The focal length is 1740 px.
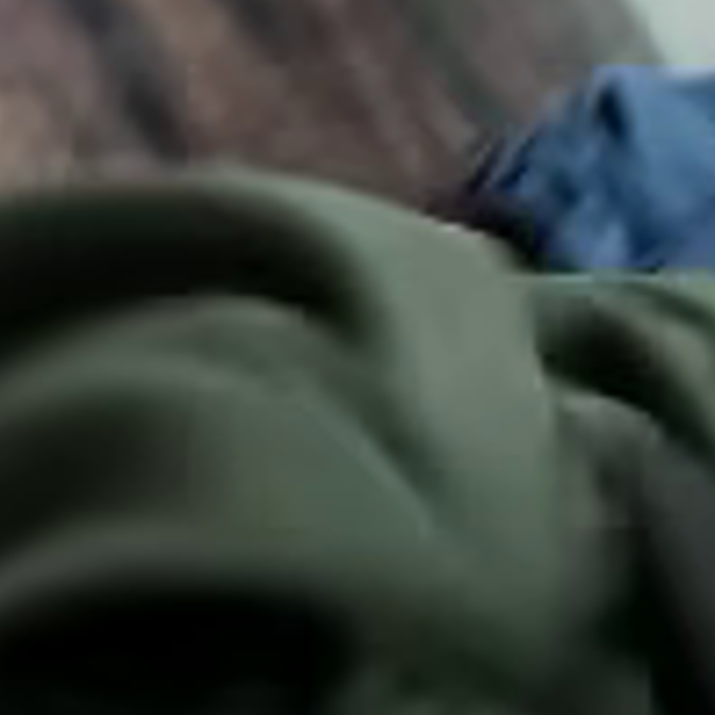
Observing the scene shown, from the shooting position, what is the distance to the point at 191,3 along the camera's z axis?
2.724ft

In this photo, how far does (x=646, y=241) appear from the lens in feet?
2.830

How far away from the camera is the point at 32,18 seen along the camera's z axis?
29.49 inches

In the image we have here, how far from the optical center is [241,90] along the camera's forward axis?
2.704ft

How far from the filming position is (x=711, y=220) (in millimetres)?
863

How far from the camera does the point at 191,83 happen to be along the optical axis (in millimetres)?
803
